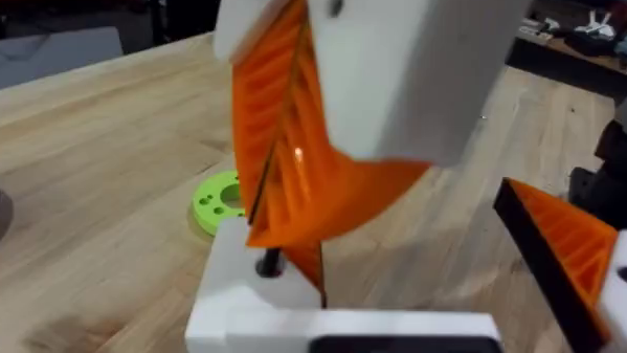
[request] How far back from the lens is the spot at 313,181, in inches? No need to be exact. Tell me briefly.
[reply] 4 inches.
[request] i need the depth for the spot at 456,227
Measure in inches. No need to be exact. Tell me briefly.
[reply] That's 17 inches.
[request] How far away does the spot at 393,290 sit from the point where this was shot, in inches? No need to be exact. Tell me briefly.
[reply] 13 inches, roughly.
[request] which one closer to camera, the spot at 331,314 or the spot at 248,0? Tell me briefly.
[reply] The spot at 331,314, it seems.
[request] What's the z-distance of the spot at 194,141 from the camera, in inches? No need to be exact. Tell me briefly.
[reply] Its depth is about 19 inches.
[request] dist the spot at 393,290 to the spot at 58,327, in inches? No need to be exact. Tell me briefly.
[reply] It comes to 10 inches.
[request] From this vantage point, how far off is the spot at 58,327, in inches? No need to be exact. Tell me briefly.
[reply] That's 11 inches.
